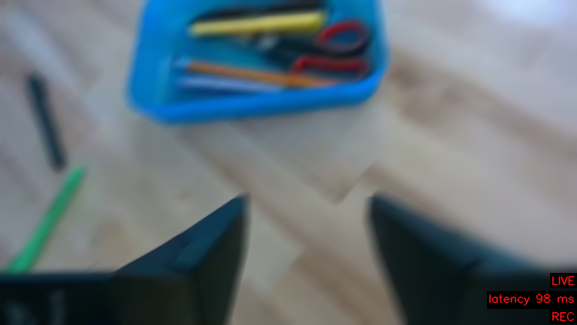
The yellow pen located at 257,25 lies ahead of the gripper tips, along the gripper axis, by 21 cm.
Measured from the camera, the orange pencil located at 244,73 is 27 cm away.
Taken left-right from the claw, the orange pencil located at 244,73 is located 5 cm to the left.
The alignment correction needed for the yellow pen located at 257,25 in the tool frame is 4 cm to the left and 8 cm up.
